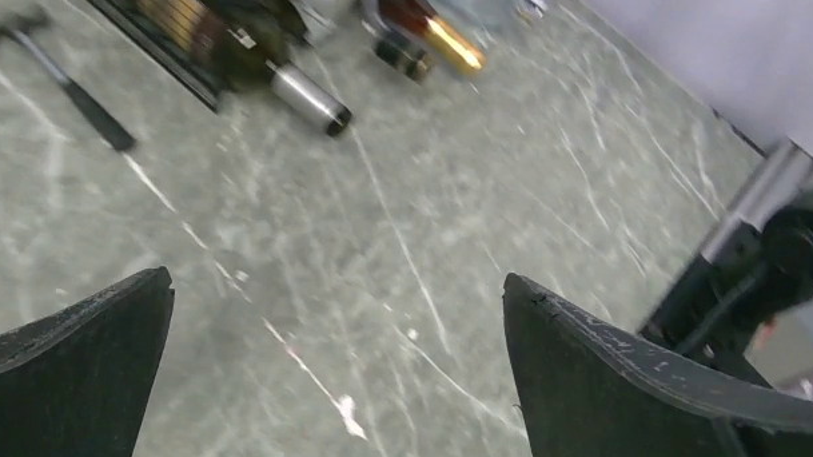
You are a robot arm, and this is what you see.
Question: State the lateral offset of the bottle at (240, 52) with respect to the gripper tips.
Answer: left: 9.5 cm

Question: how far away is the bottle at (240, 52) from the camera in this shot
Answer: 47.7 cm

